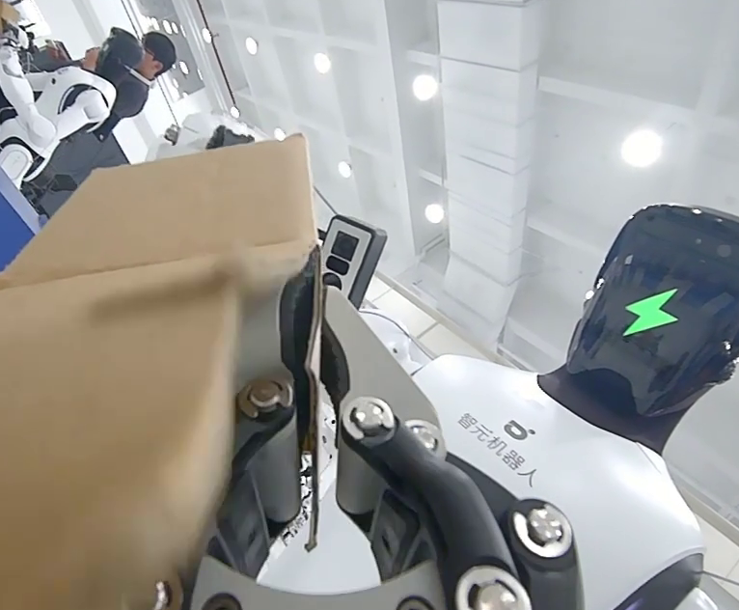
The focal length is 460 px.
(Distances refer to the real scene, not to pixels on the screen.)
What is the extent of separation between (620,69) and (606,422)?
4.977 m

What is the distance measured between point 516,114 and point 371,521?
17.712 ft

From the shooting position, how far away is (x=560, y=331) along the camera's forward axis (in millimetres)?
6693

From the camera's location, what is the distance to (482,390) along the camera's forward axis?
1.484 feet

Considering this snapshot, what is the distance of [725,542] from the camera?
577.6cm

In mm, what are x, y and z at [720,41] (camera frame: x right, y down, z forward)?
(2810, -2109, 3766)

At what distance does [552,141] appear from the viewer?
527.2 cm

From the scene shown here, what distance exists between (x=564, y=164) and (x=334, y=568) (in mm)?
5701

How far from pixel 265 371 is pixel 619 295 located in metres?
0.513

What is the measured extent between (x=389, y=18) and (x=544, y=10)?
5.783 ft

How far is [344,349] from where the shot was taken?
106 millimetres

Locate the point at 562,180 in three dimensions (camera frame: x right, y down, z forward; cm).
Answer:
(220.1, -141.7, 547.1)

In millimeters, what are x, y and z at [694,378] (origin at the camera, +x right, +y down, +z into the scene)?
(318, 72, 479)

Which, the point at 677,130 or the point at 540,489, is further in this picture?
the point at 677,130

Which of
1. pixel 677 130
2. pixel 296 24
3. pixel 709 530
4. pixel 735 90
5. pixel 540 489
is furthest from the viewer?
pixel 296 24

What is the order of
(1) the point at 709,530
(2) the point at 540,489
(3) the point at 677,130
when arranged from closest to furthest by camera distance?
1. (2) the point at 540,489
2. (3) the point at 677,130
3. (1) the point at 709,530

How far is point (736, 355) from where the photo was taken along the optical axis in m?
0.462

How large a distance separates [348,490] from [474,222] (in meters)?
6.316

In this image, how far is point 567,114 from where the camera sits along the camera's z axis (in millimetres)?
4999

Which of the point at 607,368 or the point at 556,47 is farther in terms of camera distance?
the point at 556,47

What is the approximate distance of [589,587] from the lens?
0.343m

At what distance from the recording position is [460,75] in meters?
5.042

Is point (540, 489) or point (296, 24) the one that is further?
point (296, 24)
